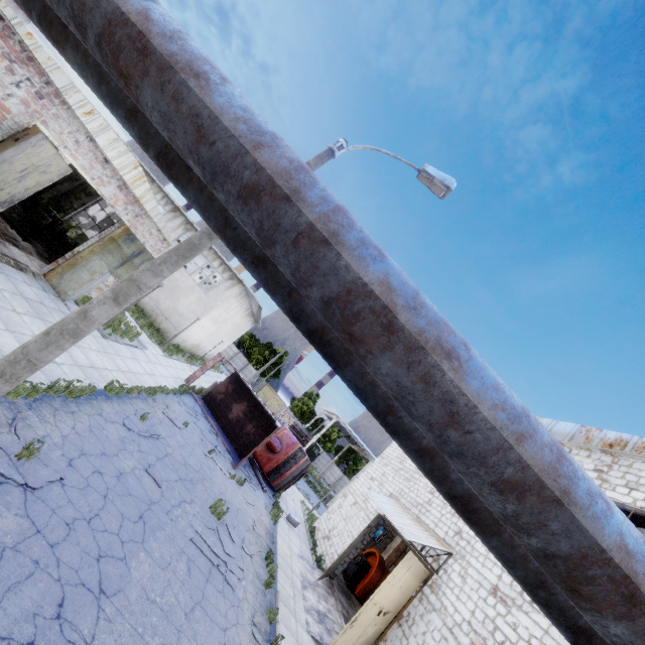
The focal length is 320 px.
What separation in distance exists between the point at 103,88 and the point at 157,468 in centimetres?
1028

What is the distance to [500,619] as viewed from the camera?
876 centimetres

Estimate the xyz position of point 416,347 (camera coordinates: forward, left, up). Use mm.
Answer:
(1779, -520, -136)

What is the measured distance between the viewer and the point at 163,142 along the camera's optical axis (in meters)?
2.96

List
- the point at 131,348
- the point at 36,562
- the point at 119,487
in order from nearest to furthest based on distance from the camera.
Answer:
1. the point at 36,562
2. the point at 119,487
3. the point at 131,348

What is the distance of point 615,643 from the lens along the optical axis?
181 centimetres

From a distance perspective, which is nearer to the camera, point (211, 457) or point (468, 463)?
point (468, 463)

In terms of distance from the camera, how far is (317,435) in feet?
134

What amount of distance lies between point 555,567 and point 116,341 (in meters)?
17.7

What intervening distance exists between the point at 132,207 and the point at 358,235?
15054 mm

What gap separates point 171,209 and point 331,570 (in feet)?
94.8

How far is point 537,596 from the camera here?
271cm

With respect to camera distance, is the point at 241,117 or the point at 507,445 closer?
the point at 507,445

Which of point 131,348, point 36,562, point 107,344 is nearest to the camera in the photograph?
point 36,562

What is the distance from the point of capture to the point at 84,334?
575cm

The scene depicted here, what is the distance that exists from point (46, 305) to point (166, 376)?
822 centimetres

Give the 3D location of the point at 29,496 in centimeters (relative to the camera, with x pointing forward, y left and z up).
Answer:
(555, 504, -299)

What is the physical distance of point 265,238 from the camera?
1969 mm

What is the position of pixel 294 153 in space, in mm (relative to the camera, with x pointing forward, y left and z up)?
(2006, 172, 1050)

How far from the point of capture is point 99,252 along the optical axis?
45.1 ft

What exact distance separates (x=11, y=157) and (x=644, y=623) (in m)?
13.0

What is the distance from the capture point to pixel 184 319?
26.6 m

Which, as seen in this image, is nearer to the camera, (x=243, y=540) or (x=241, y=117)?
(x=241, y=117)
